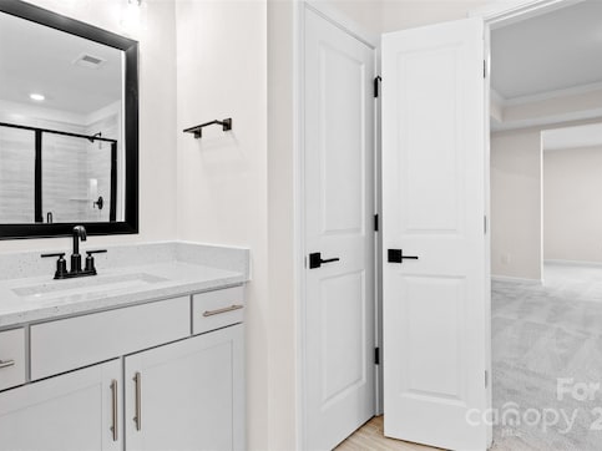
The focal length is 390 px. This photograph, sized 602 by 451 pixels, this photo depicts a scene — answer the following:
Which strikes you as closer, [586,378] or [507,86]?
[586,378]

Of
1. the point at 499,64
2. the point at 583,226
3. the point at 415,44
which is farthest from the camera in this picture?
the point at 583,226

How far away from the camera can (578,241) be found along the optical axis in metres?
9.03

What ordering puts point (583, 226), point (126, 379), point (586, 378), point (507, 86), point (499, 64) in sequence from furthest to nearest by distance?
point (583, 226), point (507, 86), point (499, 64), point (586, 378), point (126, 379)

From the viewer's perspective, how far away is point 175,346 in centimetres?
149

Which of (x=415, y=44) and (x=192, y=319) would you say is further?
(x=415, y=44)

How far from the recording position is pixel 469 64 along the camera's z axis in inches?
77.7

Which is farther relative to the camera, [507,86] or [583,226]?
[583,226]

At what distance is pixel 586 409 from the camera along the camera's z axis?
2.46 m

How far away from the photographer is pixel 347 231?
210 cm

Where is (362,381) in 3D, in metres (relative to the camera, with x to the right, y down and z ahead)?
(0.34, 0.88, 2.21)

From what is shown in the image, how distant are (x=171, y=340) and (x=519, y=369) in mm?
2767

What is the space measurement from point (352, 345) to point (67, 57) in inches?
79.4

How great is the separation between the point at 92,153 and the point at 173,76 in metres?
0.64

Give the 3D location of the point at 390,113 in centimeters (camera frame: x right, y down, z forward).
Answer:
(48, -60, 212)

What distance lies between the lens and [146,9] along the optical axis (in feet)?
6.74

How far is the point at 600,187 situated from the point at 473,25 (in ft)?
28.6

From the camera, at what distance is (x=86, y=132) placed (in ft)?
6.14

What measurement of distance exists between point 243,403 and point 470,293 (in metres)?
1.22

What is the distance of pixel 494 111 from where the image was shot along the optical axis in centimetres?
582

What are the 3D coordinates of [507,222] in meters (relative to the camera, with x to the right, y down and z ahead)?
(3.52, -0.05, 6.79)

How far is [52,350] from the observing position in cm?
117

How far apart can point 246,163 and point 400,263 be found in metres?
0.98
